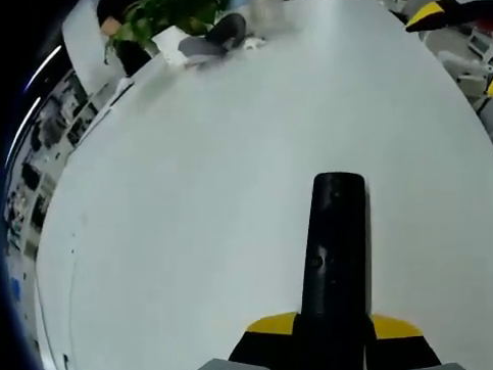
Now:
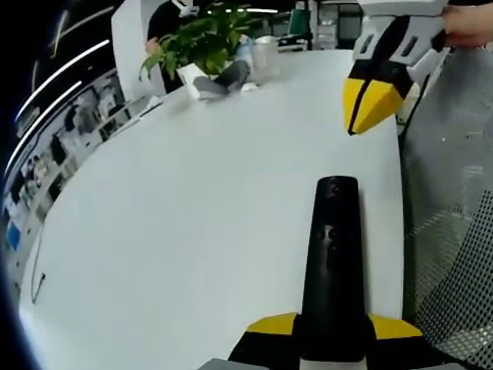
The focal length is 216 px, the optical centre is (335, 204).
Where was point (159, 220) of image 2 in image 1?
[226, 268]
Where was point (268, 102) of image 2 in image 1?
[296, 60]
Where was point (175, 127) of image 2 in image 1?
[167, 107]
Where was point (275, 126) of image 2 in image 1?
[332, 93]
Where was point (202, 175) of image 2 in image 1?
[264, 178]
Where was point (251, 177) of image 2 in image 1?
hidden
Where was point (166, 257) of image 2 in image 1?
hidden
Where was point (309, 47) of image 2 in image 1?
out of view
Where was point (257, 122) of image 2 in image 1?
[300, 87]
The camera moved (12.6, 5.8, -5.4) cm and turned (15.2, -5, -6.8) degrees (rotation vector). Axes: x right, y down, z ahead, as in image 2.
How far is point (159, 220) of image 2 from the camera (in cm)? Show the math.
Same point in image 1: (226, 268)
Lens distortion: too large to triangulate
Depth ≈ 18.8 cm
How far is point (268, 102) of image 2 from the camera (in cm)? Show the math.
Same point in image 1: (296, 60)
Lens distortion: too large to triangulate
Depth ≈ 40.0 cm
